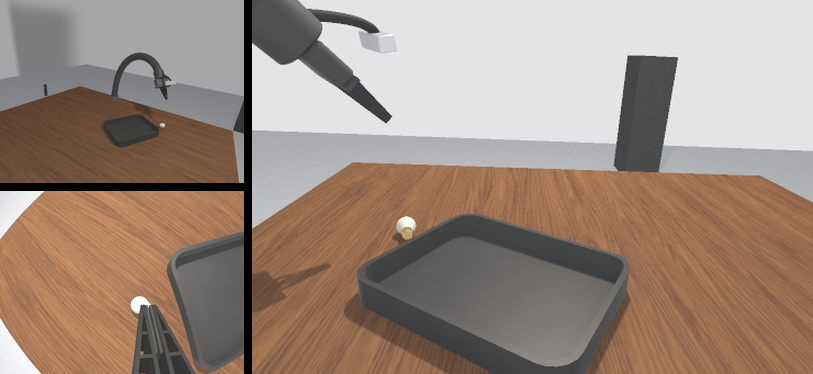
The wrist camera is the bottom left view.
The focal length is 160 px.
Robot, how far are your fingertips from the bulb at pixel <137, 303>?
171 mm
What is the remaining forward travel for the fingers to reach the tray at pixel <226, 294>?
142 mm
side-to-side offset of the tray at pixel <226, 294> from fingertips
218 mm to the right
